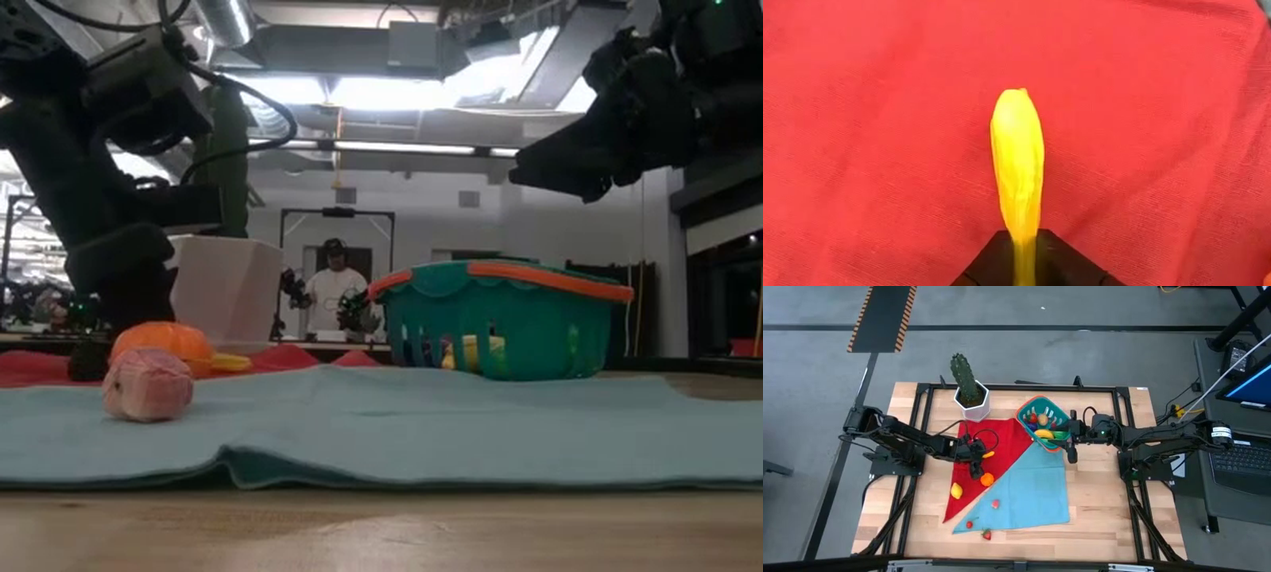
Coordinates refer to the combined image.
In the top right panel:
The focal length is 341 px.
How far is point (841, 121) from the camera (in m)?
0.12
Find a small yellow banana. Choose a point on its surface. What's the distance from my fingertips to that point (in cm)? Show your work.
Where the fingertips would meet: at (1013, 245), depth ≈ 11.0 cm
Small yellow banana: at (1017, 151), depth ≈ 10.2 cm
Ahead = object depth - fingertip depth = 10.2 - 11.0 = -0.8 cm
Right of the fingertips ≈ 0.0 cm
Down from the fingertips ≈ -2.9 cm
Total distance = √(ahead² + right² + down²) = √((-0.8)² + 0.0² + (-2.9)²) = 3.0 cm
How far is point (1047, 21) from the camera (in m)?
0.12
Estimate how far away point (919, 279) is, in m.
0.11
